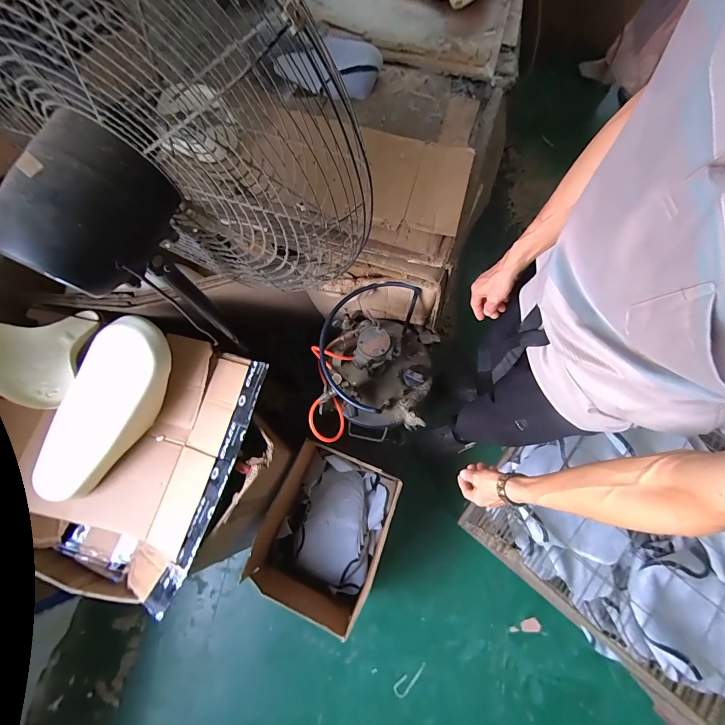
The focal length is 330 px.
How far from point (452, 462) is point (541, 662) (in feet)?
2.18

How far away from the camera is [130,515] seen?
85.9 cm

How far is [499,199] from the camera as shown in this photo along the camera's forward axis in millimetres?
1682

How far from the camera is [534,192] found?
166.8 centimetres

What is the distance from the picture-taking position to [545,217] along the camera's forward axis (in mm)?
491

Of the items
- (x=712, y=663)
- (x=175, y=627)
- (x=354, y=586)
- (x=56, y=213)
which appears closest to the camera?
(x=56, y=213)

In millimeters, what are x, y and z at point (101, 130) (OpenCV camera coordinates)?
(-301, -268, 383)

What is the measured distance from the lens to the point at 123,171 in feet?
1.31

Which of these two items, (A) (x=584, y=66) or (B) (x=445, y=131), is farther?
(A) (x=584, y=66)

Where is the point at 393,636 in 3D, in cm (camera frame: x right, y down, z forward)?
(10.3, 91.4, 111.0)

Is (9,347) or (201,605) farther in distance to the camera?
(201,605)

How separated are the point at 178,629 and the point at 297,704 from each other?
0.49m

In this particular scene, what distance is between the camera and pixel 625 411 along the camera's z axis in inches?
15.69

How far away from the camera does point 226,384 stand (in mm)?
898

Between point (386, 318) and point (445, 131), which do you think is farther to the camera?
point (386, 318)

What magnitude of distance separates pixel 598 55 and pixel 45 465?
3078 millimetres

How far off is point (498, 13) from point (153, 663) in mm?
2385

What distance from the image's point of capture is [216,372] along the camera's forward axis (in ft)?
3.03

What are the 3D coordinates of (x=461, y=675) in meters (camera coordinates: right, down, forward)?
(0.323, 1.029, 1.092)

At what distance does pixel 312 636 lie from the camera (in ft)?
3.85

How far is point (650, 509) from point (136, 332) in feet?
3.13

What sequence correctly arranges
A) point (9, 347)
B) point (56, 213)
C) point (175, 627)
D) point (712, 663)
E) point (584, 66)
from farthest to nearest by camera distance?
point (584, 66)
point (175, 627)
point (9, 347)
point (712, 663)
point (56, 213)

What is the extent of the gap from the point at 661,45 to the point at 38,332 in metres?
2.62
